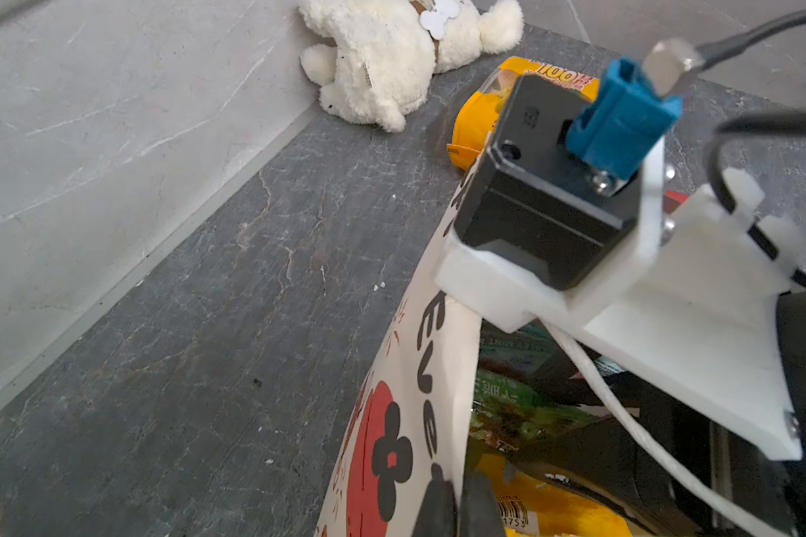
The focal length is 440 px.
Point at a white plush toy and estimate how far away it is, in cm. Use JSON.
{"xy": [405, 37], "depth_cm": 50.8}
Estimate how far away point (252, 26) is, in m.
0.483
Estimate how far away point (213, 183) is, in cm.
51.0
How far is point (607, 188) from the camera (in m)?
0.098
